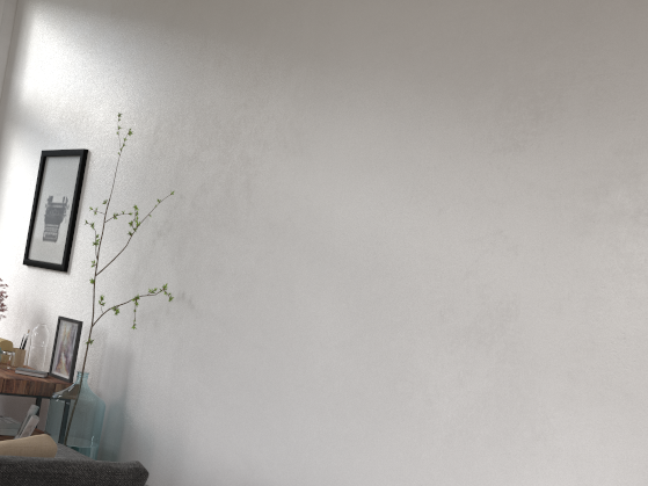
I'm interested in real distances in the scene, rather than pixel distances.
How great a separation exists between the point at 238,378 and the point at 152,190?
1446 millimetres

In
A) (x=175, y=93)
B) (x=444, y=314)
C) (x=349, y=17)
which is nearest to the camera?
(x=444, y=314)

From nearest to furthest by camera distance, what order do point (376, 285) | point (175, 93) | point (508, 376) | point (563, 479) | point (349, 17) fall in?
point (563, 479) < point (508, 376) < point (376, 285) < point (349, 17) < point (175, 93)

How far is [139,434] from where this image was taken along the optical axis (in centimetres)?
563

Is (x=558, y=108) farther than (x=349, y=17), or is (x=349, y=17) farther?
(x=349, y=17)

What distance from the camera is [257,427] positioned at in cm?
488

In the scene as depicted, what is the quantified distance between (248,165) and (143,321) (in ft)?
3.87

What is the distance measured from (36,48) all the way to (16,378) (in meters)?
2.89

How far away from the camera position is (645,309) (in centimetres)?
350

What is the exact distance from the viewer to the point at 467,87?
14.0ft

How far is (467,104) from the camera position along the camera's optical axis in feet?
13.9

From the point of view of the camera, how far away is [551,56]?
3972 mm

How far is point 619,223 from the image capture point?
3.63 meters

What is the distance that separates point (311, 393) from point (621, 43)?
198 centimetres

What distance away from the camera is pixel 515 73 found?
4.09 meters

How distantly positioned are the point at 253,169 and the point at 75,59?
2.36 m

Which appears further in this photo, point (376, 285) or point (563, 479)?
point (376, 285)

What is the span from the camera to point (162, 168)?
19.4 feet

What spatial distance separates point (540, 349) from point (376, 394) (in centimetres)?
84

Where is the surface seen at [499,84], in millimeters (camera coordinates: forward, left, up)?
(4136, -682, 622)

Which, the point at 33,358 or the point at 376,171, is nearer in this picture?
the point at 376,171

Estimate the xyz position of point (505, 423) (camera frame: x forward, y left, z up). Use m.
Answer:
(3.83, -0.67, -0.67)

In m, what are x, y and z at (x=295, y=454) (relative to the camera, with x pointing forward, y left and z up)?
(4.65, 0.13, -0.96)
